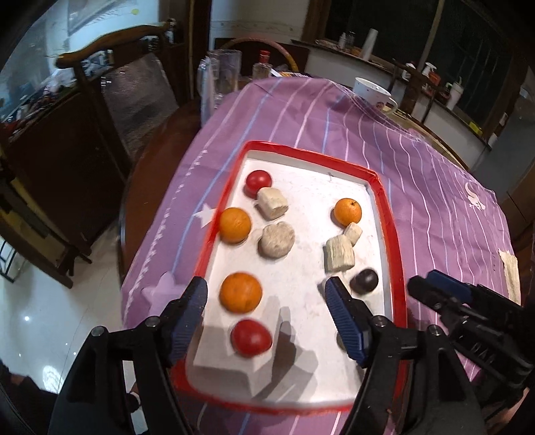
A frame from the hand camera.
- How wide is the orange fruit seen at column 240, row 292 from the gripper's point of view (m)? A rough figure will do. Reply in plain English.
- About 0.03 m.
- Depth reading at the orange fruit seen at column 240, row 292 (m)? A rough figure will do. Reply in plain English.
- The orange fruit seen at column 240, row 292 sits about 0.16 m away.
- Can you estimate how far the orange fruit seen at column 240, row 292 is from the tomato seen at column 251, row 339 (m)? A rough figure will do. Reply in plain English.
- Approximately 0.04 m.
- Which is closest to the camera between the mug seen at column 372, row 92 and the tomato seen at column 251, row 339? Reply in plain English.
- The tomato is nearer.
